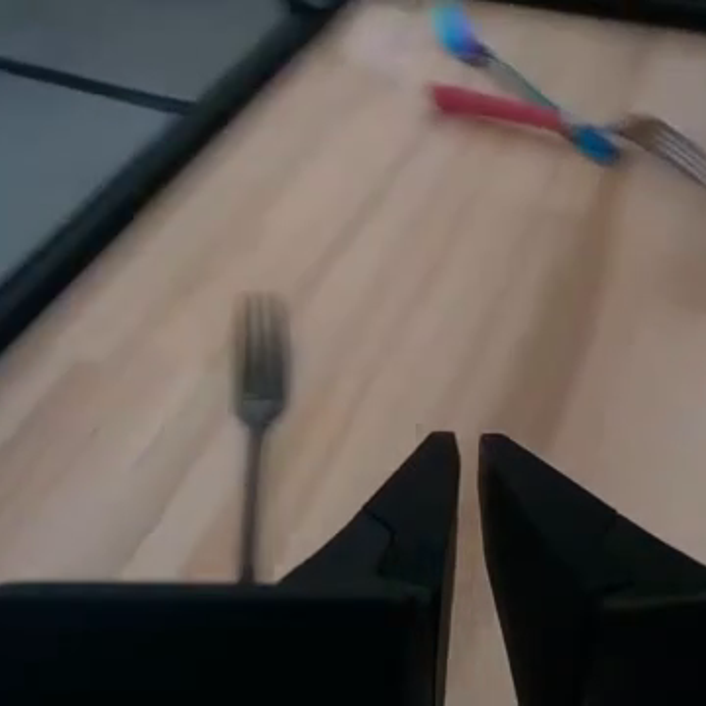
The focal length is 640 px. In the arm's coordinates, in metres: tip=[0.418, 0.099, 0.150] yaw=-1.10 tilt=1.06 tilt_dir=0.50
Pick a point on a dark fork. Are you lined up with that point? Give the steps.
Dark fork: pixel (261, 334)
Where the gripper would land if lowered straight down: (471, 691)
Offset right in the image ~ -0.099 m
Offset up in the image ~ 0.163 m
Image right, in the arm's axes = (cos(yaw), sin(yaw)) = (cos(-1.10), sin(-1.10)) = (0.454, -0.891)
Image up, in the arm's axes = (-sin(yaw), cos(yaw)) = (0.891, 0.454)
Move = offset right * image right + offset up * image up = -0.099 * (0.454, -0.891) + 0.163 * (0.891, 0.454) = (0.100, 0.162) m
New position = tip + move = (0.418, 0.099) + (0.100, 0.162) = (0.518, 0.261) m
Distance to move = sqrt(0.100**2 + 0.162**2) = 0.190 m
Lined up (within 0.02 m)? 0.190 >= 0.02, so no
